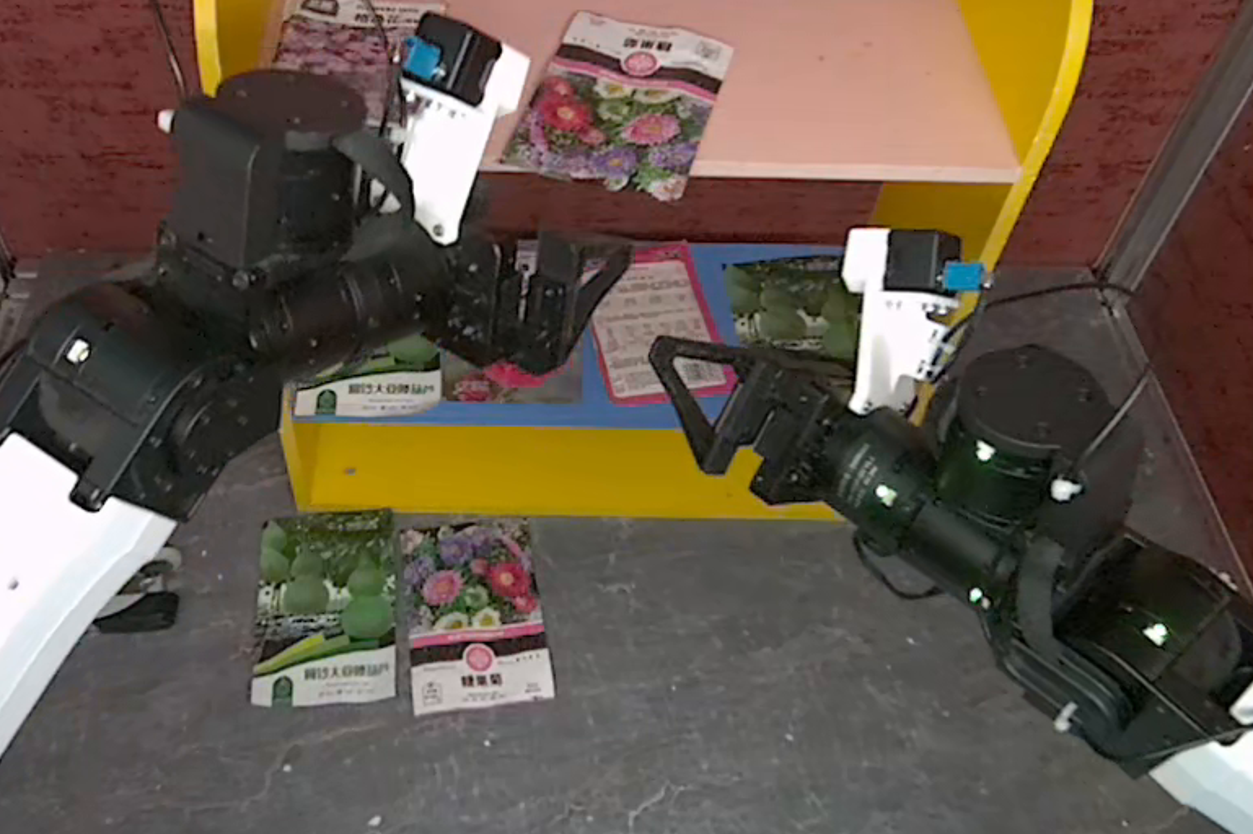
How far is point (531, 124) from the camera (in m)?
0.743
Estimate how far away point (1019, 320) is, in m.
1.197
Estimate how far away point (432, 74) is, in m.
0.502
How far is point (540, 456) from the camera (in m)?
0.939
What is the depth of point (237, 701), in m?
0.931
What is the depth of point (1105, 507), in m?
0.470
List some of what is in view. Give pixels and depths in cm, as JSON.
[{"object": "green gourd seed bag", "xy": [325, 632], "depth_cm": 96.5}, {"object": "aster seed bag top", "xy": [476, 637], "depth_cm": 95.5}]
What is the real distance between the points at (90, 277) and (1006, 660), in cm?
100.4
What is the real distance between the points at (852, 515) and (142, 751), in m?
0.608
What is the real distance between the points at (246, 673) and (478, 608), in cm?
19.3
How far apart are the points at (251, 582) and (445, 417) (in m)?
0.229
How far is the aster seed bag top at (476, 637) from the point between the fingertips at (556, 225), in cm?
44.8
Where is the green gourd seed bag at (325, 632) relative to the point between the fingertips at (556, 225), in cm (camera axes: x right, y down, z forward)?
-17.4, 28.8, 34.9
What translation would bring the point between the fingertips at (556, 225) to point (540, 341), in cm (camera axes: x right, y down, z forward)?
-1.1, 6.3, -8.0
